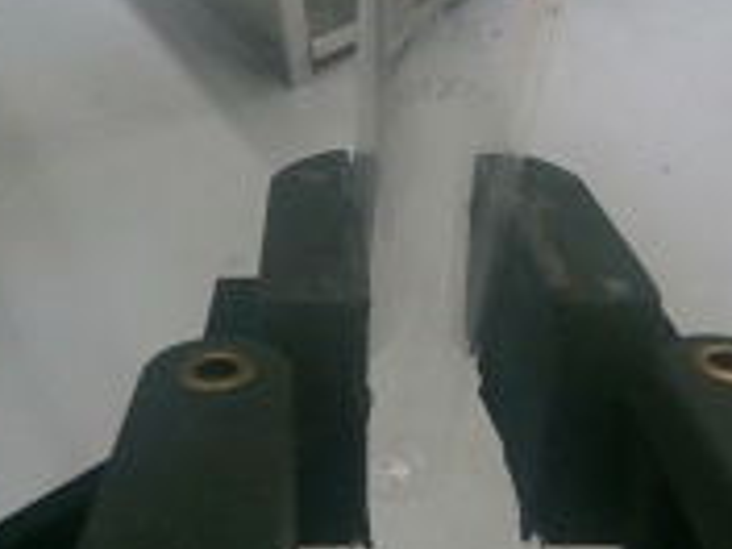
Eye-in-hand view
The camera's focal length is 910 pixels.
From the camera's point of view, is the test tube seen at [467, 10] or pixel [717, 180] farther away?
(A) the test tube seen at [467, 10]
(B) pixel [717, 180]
B
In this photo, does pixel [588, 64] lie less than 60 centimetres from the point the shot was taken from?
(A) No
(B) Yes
B
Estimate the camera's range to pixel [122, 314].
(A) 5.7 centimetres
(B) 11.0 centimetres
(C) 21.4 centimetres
C
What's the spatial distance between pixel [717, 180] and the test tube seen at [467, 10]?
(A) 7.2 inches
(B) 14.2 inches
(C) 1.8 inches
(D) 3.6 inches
A
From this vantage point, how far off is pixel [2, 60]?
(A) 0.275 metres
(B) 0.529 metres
A
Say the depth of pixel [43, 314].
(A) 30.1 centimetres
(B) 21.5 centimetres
B
